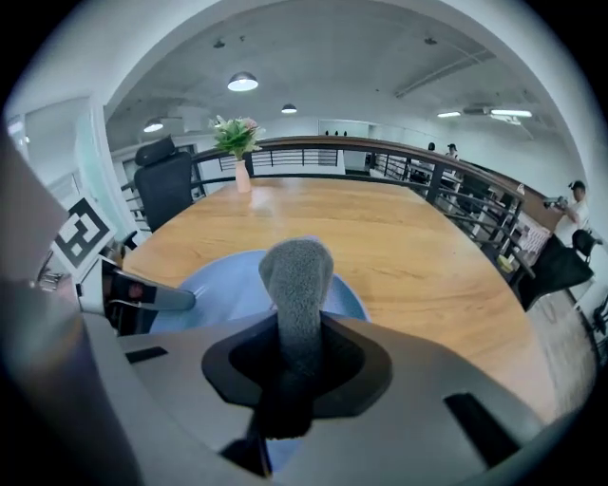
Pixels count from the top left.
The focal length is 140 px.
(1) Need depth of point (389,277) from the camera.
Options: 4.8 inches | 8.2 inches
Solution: 8.2 inches
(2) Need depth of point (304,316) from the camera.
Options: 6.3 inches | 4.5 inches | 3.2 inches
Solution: 3.2 inches
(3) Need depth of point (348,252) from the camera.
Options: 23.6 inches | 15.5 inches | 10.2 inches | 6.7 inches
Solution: 10.2 inches
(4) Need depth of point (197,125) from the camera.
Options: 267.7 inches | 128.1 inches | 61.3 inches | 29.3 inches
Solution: 128.1 inches
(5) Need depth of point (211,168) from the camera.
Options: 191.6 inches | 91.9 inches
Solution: 191.6 inches
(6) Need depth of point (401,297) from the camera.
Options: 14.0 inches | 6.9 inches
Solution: 6.9 inches
